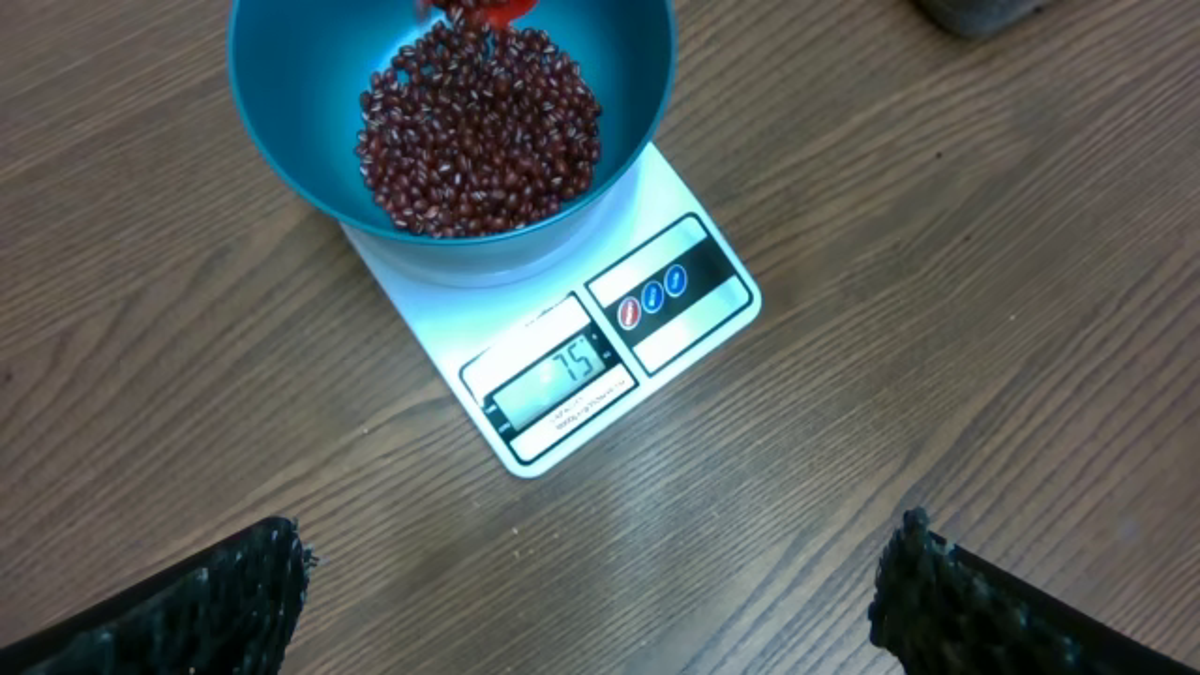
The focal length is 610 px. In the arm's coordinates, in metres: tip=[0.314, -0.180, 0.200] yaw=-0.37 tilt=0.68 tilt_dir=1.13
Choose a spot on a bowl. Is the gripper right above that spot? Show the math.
Bowl: pixel (310, 45)
Where the gripper would land: (575, 502)
Error right in the picture ≈ -0.121 m
Error up in the picture ≈ 0.192 m
Picture right, in the arm's axes = (cos(yaw), sin(yaw)) = (cos(-0.37), sin(-0.37)) = (0.932, -0.362)
Picture up, in the arm's axes = (-sin(yaw), cos(yaw)) = (0.362, 0.932)
Move = error right · picture right + error up · picture up = -0.121 · (0.932, -0.362) + 0.192 · (0.362, 0.932) = (-0.043, 0.223) m
Target = tip + move = (0.314, -0.180) + (-0.043, 0.223) = (0.271, 0.043) m
Distance to move = √((-0.043)² + 0.223²) = 0.227 m
Lined up (within 0.02 m)? 0.227 ≥ 0.02, so no
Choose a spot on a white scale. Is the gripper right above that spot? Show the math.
White scale: pixel (555, 345)
Where the gripper would land: (575, 502)
Error right in the picture ≈ -0.011 m
Error up in the picture ≈ 0.074 m
Picture right, in the arm's axes = (cos(yaw), sin(yaw)) = (cos(-0.37), sin(-0.37)) = (0.932, -0.362)
Picture up, in the arm's axes = (-sin(yaw), cos(yaw)) = (0.362, 0.932)
Move = error right · picture right + error up · picture up = -0.011 · (0.932, -0.362) + 0.074 · (0.362, 0.932) = (0.017, 0.073) m
Target = tip + move = (0.314, -0.180) + (0.017, 0.073) = (0.331, -0.107) m
Distance to move = √(0.017² + 0.073²) = 0.075 m
Lined up (within 0.02 m)? 0.075 ≥ 0.02, so no
